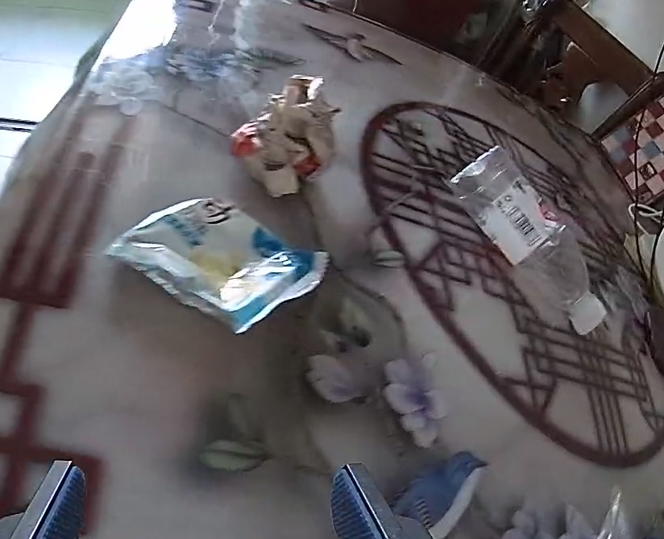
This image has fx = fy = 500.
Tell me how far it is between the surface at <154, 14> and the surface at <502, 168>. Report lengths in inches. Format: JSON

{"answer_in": 14.7}

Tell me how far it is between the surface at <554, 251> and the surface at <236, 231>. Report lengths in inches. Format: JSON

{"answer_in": 10.1}

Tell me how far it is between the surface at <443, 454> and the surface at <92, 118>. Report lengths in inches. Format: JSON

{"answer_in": 12.5}

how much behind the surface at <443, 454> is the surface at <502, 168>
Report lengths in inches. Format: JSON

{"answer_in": 4.8}

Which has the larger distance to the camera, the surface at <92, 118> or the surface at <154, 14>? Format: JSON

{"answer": "surface at <154, 14>"}

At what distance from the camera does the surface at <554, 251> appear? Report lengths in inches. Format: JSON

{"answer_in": 14.9}

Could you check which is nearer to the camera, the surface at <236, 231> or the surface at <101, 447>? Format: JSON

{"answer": "surface at <101, 447>"}

